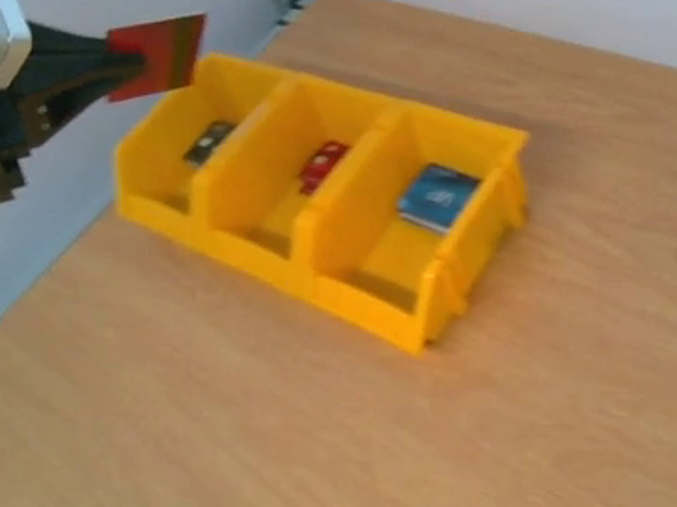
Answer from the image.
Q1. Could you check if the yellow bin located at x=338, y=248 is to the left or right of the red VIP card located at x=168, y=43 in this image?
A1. Right

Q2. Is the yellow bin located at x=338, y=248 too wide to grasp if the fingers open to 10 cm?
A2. Yes

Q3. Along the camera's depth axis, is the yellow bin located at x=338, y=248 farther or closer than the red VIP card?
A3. Farther

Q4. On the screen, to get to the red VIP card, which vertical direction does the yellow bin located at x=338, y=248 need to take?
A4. Up

